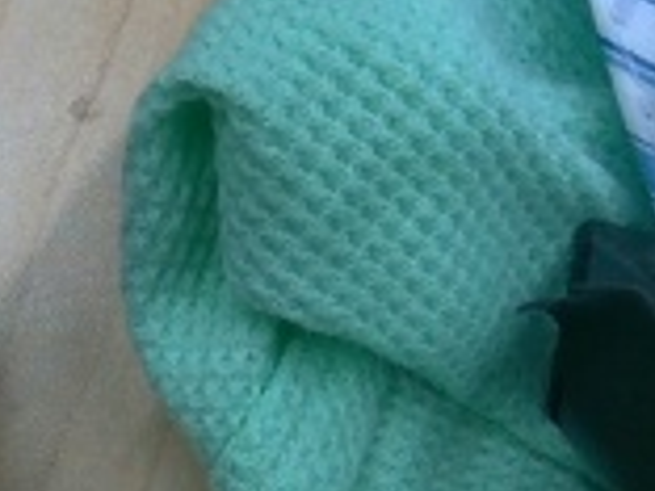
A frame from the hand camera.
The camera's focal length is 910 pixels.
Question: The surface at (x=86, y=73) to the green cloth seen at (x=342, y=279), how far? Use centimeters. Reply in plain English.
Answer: Straight-line distance, the surface at (x=86, y=73) to the green cloth seen at (x=342, y=279): 6.0 cm.

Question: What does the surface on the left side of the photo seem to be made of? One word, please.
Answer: Wood

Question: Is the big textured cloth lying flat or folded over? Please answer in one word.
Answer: Folded

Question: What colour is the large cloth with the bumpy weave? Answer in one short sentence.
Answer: The large cloth is mint green.

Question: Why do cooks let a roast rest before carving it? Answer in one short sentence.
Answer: Resting helps the meat hold on to its juices when it is cut.

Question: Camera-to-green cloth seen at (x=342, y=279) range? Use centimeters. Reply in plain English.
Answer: The camera depth at the green cloth seen at (x=342, y=279) is 7.9 cm.

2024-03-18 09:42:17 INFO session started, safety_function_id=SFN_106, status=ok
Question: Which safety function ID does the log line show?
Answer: SFN_106

